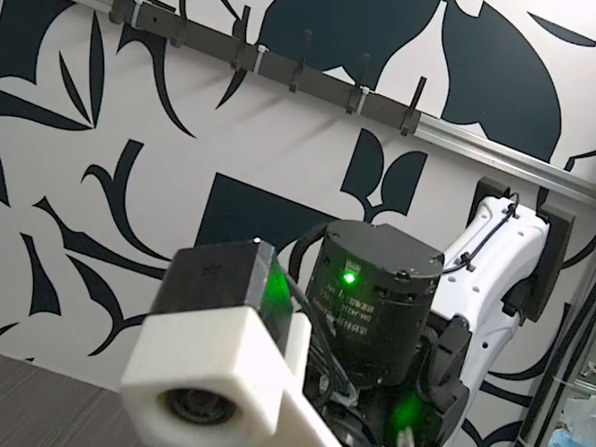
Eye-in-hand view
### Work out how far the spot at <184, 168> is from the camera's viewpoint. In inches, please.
31.1 inches

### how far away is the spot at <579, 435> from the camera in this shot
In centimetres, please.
85.1 centimetres

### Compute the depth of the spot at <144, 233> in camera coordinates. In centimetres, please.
81.6 centimetres

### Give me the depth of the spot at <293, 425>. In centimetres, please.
16.4 centimetres

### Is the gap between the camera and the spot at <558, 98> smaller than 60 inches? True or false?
true

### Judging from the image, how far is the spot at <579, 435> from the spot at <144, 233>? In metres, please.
0.739 metres

